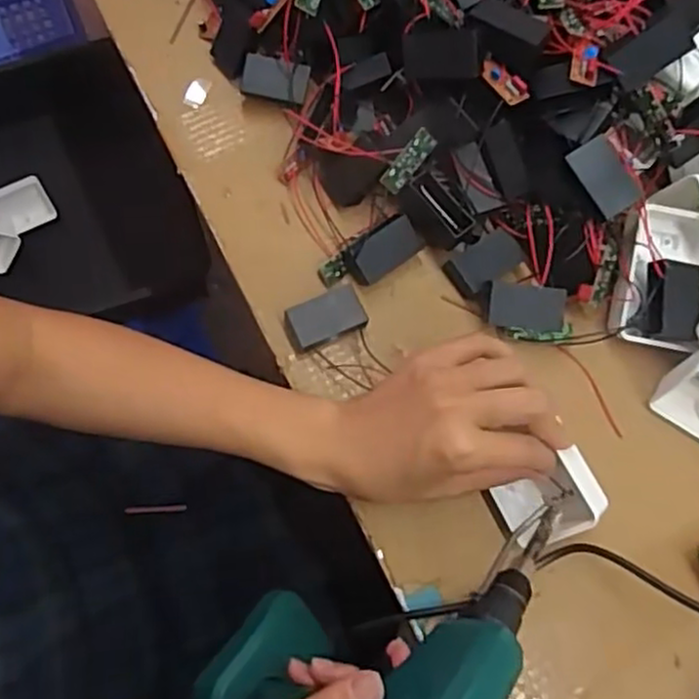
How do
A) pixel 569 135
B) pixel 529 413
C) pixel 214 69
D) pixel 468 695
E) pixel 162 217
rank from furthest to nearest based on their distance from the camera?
pixel 162 217, pixel 214 69, pixel 569 135, pixel 529 413, pixel 468 695

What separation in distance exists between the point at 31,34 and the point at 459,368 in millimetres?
948

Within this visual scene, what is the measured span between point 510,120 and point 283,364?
0.220 m

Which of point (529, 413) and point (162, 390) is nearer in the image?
point (529, 413)

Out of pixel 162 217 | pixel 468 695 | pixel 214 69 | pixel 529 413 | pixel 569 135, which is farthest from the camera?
pixel 162 217

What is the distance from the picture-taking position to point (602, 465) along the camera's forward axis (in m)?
0.478

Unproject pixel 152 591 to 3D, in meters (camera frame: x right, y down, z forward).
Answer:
(-0.144, 0.171, 0.528)

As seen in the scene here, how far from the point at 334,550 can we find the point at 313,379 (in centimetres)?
17.6

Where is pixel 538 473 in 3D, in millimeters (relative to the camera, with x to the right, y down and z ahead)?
(106, 67, 422)

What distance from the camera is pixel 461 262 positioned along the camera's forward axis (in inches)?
19.08

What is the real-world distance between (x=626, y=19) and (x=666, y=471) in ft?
0.962

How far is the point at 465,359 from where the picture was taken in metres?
0.408

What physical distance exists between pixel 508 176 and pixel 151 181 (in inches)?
21.92

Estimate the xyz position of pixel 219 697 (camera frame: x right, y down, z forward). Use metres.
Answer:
(-0.075, 0.191, 0.419)

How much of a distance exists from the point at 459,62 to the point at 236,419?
260 millimetres

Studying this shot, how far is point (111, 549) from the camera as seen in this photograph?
0.537 metres

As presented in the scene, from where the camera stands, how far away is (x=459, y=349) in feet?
1.348

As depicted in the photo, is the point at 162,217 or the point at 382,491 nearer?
the point at 382,491

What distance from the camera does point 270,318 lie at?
0.477 meters

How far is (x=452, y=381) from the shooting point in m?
0.397

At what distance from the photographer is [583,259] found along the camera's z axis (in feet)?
1.528

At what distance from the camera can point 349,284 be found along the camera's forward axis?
47.5 centimetres
